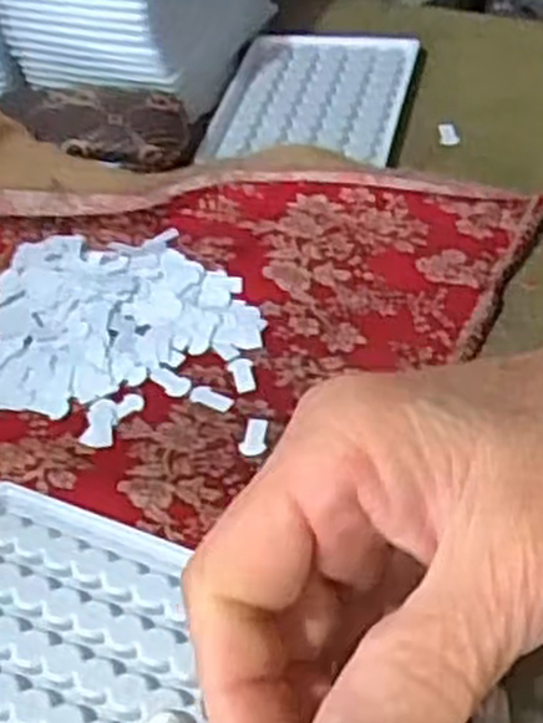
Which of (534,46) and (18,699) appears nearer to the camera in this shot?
(18,699)

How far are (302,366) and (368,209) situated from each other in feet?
0.290

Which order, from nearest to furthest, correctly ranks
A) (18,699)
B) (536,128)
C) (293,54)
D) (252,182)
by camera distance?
1. (18,699)
2. (252,182)
3. (536,128)
4. (293,54)

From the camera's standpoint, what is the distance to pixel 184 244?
1.431 ft

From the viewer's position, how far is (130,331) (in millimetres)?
402

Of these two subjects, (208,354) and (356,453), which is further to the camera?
(208,354)

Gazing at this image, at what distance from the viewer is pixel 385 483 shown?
18.3cm

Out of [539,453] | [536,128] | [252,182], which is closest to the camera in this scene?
[539,453]

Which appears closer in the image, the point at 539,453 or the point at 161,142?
the point at 539,453

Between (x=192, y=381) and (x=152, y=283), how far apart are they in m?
0.057

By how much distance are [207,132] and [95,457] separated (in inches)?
8.75

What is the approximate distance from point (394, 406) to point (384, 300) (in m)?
0.222

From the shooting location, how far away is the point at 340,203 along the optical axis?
43.6 centimetres

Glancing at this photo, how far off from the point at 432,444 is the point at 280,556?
0.116 feet

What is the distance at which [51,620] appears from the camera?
298 mm

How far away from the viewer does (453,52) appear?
552mm

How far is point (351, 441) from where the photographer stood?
0.600 feet

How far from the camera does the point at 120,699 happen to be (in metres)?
0.276

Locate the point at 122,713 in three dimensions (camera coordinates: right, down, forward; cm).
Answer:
(-4.2, 9.9, 27.2)

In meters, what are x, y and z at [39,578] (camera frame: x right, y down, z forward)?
(-0.074, 0.069, 0.309)

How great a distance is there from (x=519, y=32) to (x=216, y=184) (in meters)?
0.219

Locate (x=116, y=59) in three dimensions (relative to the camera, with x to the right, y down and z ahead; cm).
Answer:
(-8.0, -15.5, 51.4)

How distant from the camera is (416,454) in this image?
0.182 meters
